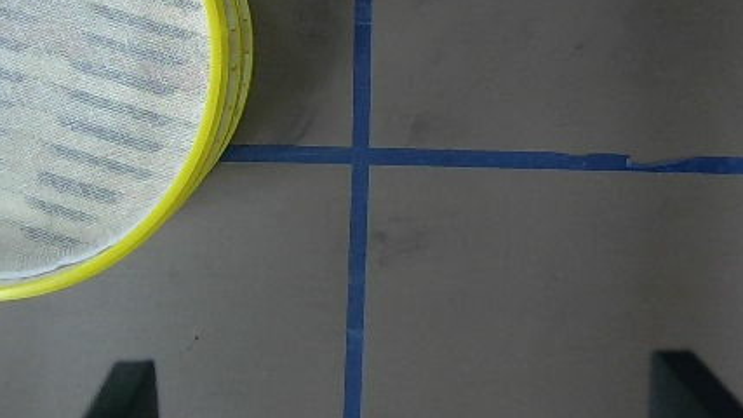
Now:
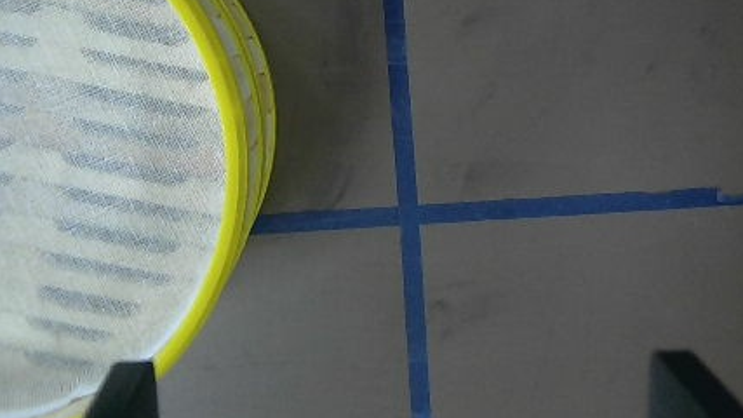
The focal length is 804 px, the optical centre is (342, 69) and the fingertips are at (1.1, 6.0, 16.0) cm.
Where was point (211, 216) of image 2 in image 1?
[191, 124]
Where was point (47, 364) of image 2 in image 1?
[39, 238]
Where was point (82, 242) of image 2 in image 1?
[79, 137]
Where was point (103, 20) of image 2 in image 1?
out of view
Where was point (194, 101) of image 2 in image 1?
[187, 26]
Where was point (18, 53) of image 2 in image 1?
out of view
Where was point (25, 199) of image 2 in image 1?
[33, 96]
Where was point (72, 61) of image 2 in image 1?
out of view
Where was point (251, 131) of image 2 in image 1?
[233, 56]
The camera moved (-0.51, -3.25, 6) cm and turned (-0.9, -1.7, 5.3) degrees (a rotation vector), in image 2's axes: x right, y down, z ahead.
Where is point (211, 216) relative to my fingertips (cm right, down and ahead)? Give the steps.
In image 1: (191, 124)
Lens distortion: small
Corrected for the turn = (191, 124) rotated by (0.9, 1.7, -5.3) degrees = (221, 124)
Shift in y = 124 - 216 = -92 px
Pixels from centre = 124 - 69 = 55 px
Depth = (focal length * move down - pixels from centre * move ahead) / shift = (804 * (-3.25) - 55 * 6) / (-92) = (-2613 - 330) / (-92) = -2943 / (-92) = 32.0 cm
Right of the camera = (x - centre x) * depth / focal length = (211 - 342) * 32.0 / 804 = -5.2 cm
Down from the camera = (y - centre y) * depth / focal length = (216 - 69) * 32.0 / 804 = 5.9 cm
From the fingertips = (right, down, depth) - fingertips = (-5.2, 5.9, 32.0) - (1.1, 6.0, 16.0) = (-6.3, -0.1, 16.0) cm
Would closing now pinch that exact spot? no
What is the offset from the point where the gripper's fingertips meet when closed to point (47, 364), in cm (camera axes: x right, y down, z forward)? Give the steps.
In image 1: (39, 238)
Lens distortion: small
Corrected for the turn = (39, 238) rotated by (0.9, 1.7, -5.3) degrees = (83, 249)
Shift in y = 249 - 364 = -115 px
Pixels from centre = 249 - 69 = 180 px
Depth = (focal length * move down - pixels from centre * move ahead) / shift = (804 * (-3.25) - 180 * 6) / (-115) = (-2613 - 1080) / (-115) = -3693 / (-115) = 32.1 cm
Right of the camera = (x - centre x) * depth / focal length = (47 - 342) * 32.1 / 804 = -11.8 cm
Down from the camera = (y - centre y) * depth / focal length = (364 - 69) * 32.1 / 804 = 11.8 cm
From the fingertips = (right, down, depth) - fingertips = (-11.8, 11.8, 32.1) - (1.1, 6.0, 16.0) = (-12.9, 5.8, 16.1) cm
Would closing now pinch that exact spot? no
